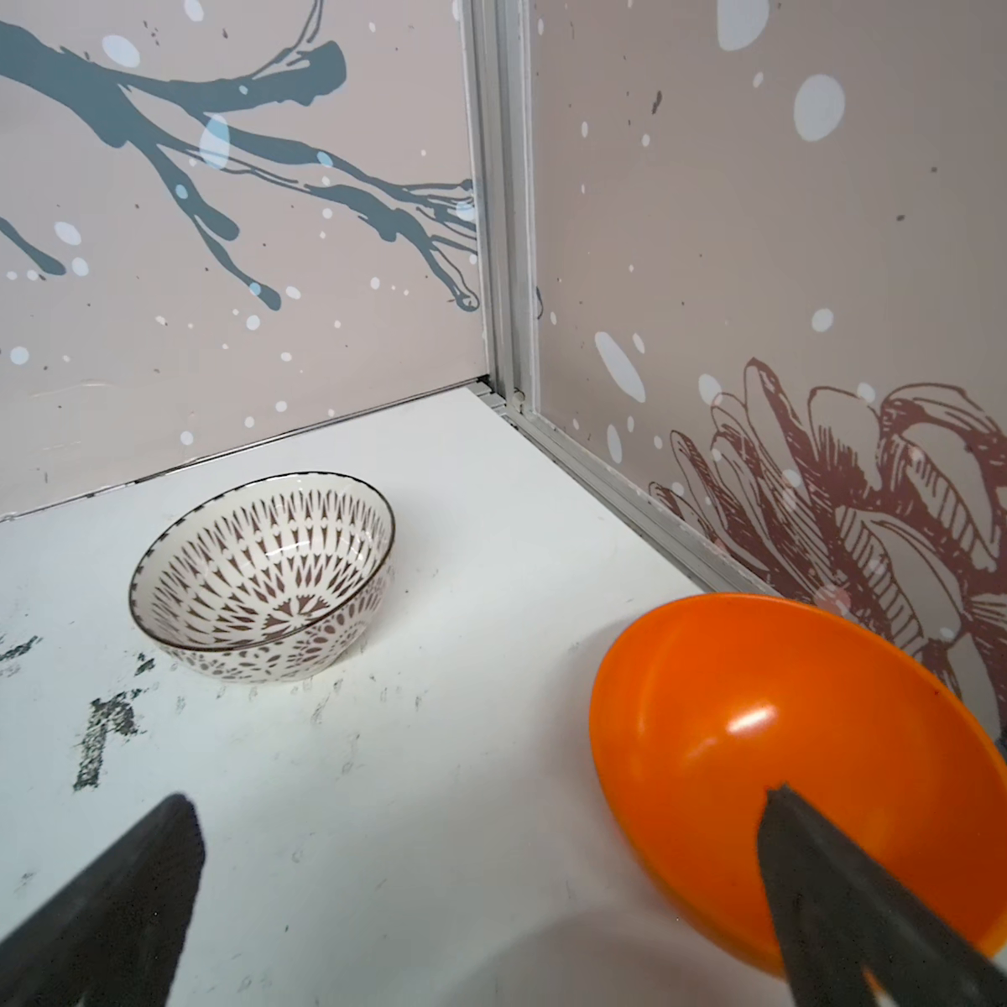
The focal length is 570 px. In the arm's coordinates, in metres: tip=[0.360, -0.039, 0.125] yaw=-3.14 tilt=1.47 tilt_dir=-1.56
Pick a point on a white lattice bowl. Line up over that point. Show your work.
White lattice bowl: at (262, 581)
Spot straight below the gripper: below the picture
Error right in the picture ~ -0.116 m
Error up in the picture ~ 0.174 m
Picture right, in the arm's axes = (cos(yaw), sin(yaw)) = (cos(-3.14), sin(-3.14)) = (-1.000, -0.002)
Picture up, in the arm's axes = (-sin(yaw), cos(yaw)) = (0.002, -1.000)
Move = error right * picture right + error up * picture up = -0.116 * (-1.000, -0.002) + 0.174 * (0.002, -1.000) = (0.116, -0.174) m
New position = tip + move = (0.360, -0.039) + (0.116, -0.174) = (0.476, -0.213) m
Distance to move = sqrt(0.116**2 + (-0.174)**2) = 0.209 m
Lined up to begin with (within 0.02 m)? 0.209 >= 0.02, so no
